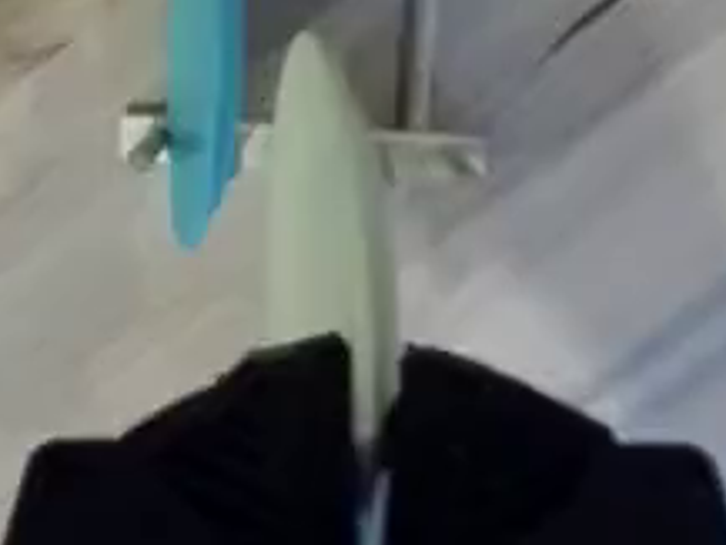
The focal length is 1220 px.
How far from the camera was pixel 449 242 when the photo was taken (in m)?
0.450

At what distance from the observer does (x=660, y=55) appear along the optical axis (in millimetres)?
436

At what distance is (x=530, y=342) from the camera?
462 millimetres

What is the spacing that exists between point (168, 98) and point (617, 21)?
159mm

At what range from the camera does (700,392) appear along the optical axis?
47.1 centimetres

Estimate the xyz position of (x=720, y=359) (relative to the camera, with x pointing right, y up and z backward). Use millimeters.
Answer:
(137, -33, -468)

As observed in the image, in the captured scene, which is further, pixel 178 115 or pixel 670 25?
pixel 670 25

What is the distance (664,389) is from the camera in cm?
47.0

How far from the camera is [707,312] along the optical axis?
463 mm

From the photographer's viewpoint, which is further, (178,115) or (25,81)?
(25,81)

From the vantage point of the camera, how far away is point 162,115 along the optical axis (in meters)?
0.419

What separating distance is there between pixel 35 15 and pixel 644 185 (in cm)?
22.4

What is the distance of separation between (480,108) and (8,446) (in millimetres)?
216

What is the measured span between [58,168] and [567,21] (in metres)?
0.187

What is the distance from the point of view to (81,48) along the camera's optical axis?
42.3 cm

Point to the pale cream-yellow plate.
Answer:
[326,229]

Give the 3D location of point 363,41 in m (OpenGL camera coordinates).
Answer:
(0.000, 0.081, -0.428)
